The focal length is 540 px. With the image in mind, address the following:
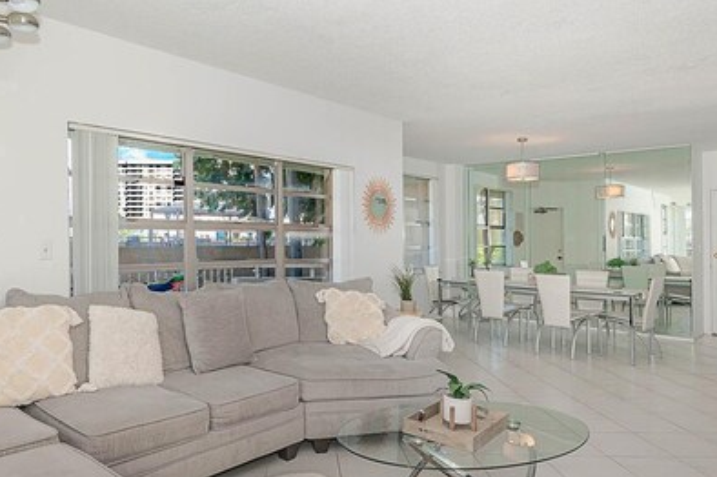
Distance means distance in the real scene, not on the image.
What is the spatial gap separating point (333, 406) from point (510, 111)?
3.69 metres

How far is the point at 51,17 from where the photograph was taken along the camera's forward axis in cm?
321

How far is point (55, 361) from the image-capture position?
8.56 ft

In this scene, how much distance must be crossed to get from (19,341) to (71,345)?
26 cm

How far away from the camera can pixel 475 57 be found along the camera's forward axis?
12.8 feet

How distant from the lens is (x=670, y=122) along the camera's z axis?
6.02 meters

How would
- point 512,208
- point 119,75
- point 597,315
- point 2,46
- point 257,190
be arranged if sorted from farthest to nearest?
point 512,208 > point 597,315 > point 257,190 > point 119,75 > point 2,46

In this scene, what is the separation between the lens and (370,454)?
2369mm

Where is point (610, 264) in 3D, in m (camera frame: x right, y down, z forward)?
(3.70, 0.39, 8.03)

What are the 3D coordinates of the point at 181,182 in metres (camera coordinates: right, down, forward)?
(-1.39, -0.43, 4.13)

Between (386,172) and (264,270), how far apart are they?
192 centimetres

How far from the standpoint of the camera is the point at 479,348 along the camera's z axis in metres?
6.56

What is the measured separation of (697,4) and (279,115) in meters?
3.12

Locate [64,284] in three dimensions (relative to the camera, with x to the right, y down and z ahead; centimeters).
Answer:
(-188, 30, 337)

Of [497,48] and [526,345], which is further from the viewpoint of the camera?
[526,345]

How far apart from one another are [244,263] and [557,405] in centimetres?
281

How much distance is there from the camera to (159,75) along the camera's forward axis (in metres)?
3.83

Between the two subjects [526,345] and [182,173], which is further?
[526,345]

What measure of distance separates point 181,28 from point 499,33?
2036 millimetres

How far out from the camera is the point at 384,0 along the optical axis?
2973mm

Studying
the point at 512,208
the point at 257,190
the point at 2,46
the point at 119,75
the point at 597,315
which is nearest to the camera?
the point at 2,46

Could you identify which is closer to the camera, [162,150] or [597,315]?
[162,150]

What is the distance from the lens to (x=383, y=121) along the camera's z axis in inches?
233
